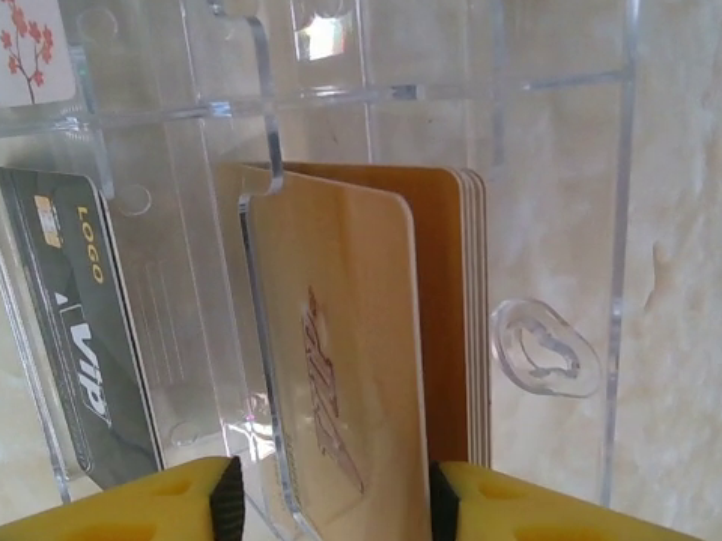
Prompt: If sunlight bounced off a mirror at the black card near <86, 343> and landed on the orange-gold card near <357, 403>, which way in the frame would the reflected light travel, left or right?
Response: right

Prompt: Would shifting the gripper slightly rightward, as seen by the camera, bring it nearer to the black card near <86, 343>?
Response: no

